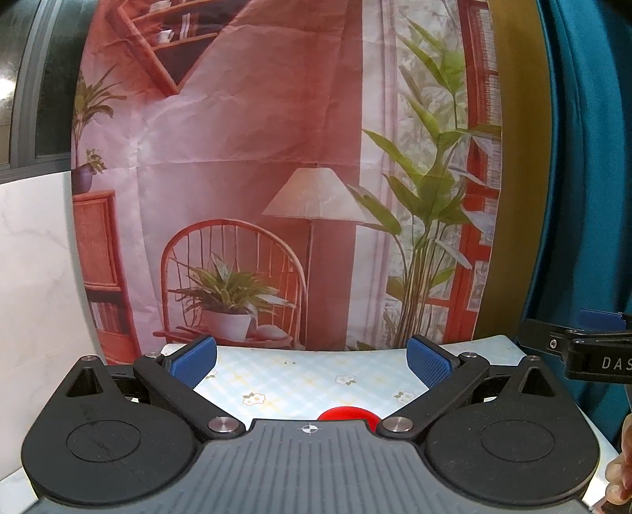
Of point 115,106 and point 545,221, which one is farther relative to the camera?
point 545,221

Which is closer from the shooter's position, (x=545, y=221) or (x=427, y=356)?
(x=427, y=356)

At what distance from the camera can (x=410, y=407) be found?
0.066 meters

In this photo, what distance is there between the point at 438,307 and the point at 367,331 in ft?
0.700

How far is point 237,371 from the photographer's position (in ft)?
2.097

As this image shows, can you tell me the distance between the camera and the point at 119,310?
79.7 centimetres

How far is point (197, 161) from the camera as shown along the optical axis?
0.660 meters

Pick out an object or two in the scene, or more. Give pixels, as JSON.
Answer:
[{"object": "teal curtain", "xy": [593, 158]}]

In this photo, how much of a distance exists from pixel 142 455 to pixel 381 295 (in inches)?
29.70

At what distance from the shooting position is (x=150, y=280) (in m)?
0.767

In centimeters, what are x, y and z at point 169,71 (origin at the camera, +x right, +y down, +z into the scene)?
(-36.6, -51.0, 58.2)

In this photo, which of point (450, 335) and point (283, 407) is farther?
point (450, 335)

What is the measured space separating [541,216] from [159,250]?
1169 mm

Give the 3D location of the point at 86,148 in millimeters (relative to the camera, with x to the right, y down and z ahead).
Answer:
(-666, -354, 639)

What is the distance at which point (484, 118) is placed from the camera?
599mm

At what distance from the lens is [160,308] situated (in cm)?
79.6

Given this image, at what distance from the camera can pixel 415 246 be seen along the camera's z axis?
0.717m

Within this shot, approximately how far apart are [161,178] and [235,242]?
0.266 metres
